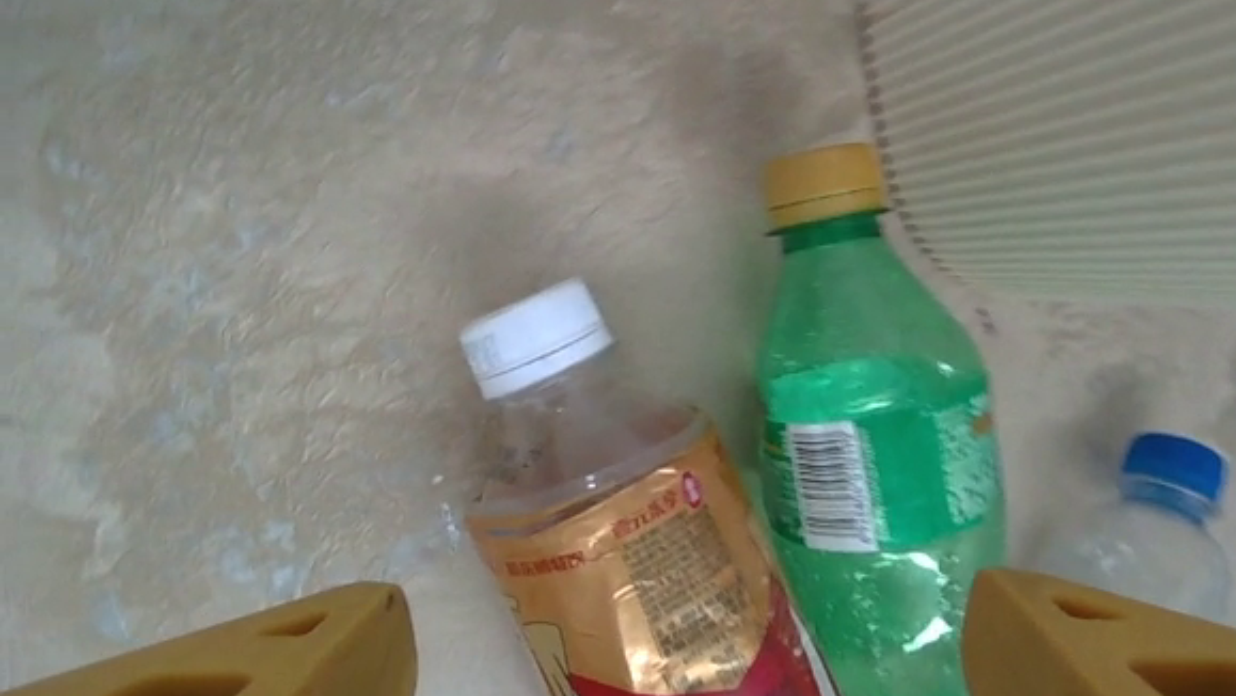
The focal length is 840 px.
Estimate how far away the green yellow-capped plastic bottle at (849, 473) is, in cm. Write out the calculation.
Real span ≈ 5.7 cm
Endpoints: (760, 483), (998, 457)
Span in the image = √((998 - 760)² + (483 - 457)²) = 239 px
Depth = focal length × real span / span in the image = 840 × 5.7 / 239 = 20.0 cm
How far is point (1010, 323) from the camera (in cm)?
28.4
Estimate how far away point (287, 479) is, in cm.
18.5
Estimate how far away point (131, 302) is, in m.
0.173
